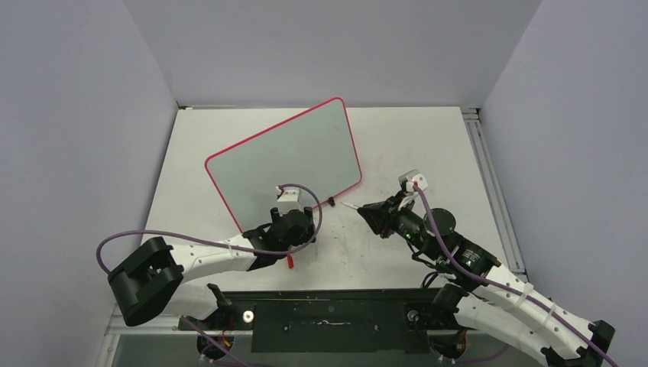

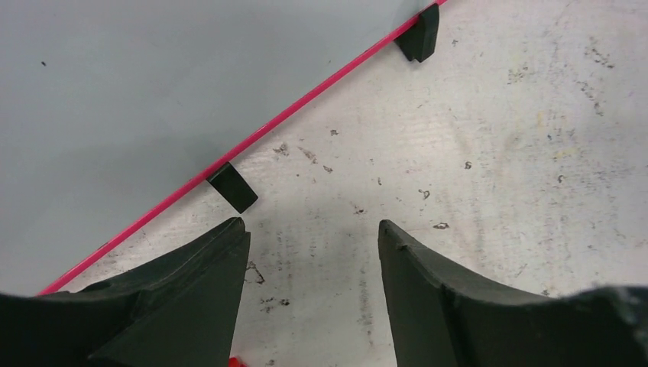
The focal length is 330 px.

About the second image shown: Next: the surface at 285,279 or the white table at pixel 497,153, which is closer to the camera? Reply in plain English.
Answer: Going with the surface at 285,279.
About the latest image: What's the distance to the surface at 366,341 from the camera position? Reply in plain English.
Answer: The depth is 19.9cm.
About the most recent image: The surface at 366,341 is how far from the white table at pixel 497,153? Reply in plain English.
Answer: They're about 15.2cm apart.
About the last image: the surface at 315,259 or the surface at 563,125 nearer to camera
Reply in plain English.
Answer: The closer one is the surface at 315,259.
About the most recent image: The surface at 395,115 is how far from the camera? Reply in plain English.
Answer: About 20.8cm from the camera.
